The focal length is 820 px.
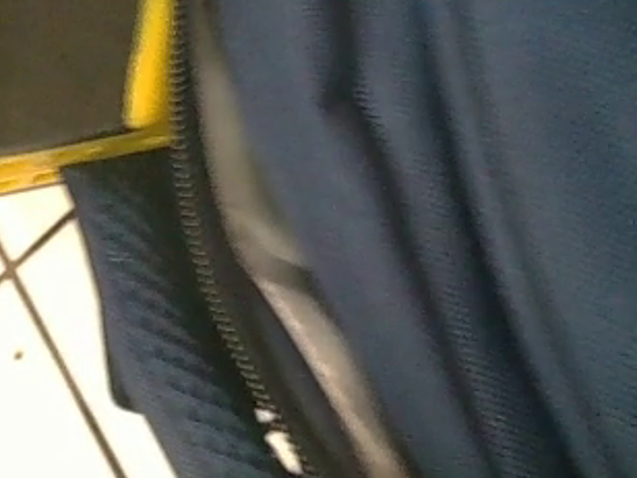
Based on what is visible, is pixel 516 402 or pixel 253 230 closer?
pixel 516 402

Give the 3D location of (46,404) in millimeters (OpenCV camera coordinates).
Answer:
(-79, 48, 229)

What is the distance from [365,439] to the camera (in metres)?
0.111

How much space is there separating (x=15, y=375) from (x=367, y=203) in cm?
16.9

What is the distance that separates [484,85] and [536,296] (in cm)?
2.6

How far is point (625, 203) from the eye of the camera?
0.094 metres

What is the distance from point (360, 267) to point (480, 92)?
0.086ft

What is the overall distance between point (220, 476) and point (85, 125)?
59 millimetres

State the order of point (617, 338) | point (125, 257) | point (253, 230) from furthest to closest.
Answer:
1. point (125, 257)
2. point (253, 230)
3. point (617, 338)

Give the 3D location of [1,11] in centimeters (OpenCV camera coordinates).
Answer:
(-4.9, -3.5, 12.4)

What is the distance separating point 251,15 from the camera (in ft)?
0.397

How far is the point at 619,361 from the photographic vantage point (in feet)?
0.305

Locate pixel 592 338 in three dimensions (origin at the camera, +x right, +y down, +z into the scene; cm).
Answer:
(3.0, 1.1, 9.4)

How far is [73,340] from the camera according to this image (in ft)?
0.770

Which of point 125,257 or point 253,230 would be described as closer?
point 253,230

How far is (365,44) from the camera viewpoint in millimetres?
111

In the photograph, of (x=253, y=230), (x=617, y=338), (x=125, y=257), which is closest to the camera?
(x=617, y=338)

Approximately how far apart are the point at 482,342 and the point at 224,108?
5.3 cm

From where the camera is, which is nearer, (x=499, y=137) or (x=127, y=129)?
(x=499, y=137)

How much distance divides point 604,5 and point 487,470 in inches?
2.21

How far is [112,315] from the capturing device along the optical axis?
5.58 inches

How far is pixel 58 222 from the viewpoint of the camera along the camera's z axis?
25.5cm

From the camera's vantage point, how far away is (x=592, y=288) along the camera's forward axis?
0.095m
